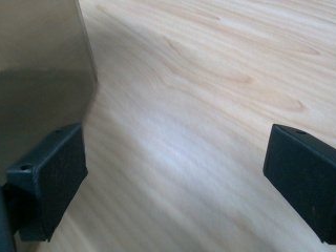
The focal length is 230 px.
[request] Please estimate how far the surface at (43,214) lies from the surface at (106,183). Answer in a sentence.
[reply] It comes to 3.2 inches.
[request] Of the surface at (329,122) and the surface at (4,214), which has the smaller depth? Answer in a sentence.
[reply] The surface at (4,214) is closest.
[request] Which one's nearer, the surface at (106,183) or the surface at (269,72)? Tell me briefly.
[reply] The surface at (106,183).
[request] Can you tell how far the surface at (228,92) is from the camera? Answer in a sentence.
[reply] The depth is 7.1 inches.
[request] Give me the range from the camera to the surface at (43,214). Answer in a sentence.
[reply] The surface at (43,214) sits about 2.4 inches away.
[request] Say how far the surface at (4,214) is from the surface at (228,92). Answer in a sentence.
[reply] It's about 6.4 inches.
